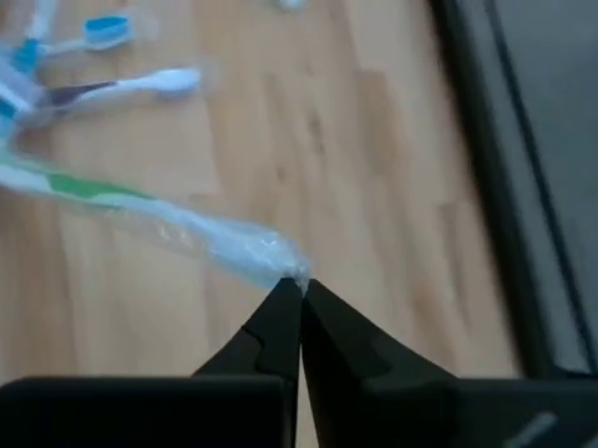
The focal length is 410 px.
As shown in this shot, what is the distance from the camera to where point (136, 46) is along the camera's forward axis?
255 mm

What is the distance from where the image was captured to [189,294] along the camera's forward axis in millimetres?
240

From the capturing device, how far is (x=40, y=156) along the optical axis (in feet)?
0.713

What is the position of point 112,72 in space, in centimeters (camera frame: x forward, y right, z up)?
(24.5, -11.7, 9.6)

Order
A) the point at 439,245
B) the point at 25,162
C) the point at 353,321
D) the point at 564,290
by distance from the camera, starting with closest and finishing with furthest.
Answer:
1. the point at 353,321
2. the point at 25,162
3. the point at 439,245
4. the point at 564,290

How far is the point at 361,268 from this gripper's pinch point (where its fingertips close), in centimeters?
19.3

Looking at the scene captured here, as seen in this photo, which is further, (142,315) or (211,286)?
(211,286)

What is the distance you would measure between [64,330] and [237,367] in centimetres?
19.1

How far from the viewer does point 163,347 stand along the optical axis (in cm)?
22.7

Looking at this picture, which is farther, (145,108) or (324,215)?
(324,215)

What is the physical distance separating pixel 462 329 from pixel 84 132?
0.304 metres

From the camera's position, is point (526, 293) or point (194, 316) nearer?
point (194, 316)

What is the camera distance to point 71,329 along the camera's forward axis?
0.682 feet

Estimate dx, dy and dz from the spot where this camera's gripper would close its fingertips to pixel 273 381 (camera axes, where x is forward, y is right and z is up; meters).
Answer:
(-0.074, -0.002, 0.005)

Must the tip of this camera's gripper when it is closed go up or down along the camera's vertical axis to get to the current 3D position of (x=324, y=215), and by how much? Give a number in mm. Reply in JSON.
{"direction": "up", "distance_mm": 25}

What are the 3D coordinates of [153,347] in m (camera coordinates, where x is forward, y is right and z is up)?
(0.225, -0.083, -0.071)

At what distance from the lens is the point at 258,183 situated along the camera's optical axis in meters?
0.275

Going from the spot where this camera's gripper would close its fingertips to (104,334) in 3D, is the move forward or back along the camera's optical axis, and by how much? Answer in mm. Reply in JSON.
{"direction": "forward", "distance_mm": 105}

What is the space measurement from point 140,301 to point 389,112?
0.793ft

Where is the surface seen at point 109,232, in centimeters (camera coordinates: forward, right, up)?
(22.6, -11.1, -0.5)

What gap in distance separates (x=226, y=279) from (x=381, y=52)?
0.768 feet

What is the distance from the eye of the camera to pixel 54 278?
0.685 feet

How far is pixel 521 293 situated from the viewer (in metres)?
0.346

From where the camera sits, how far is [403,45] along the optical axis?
0.362 meters

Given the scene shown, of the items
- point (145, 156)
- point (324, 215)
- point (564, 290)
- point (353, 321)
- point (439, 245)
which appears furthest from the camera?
point (564, 290)

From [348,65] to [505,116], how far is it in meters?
0.167

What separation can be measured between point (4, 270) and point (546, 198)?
0.446 metres
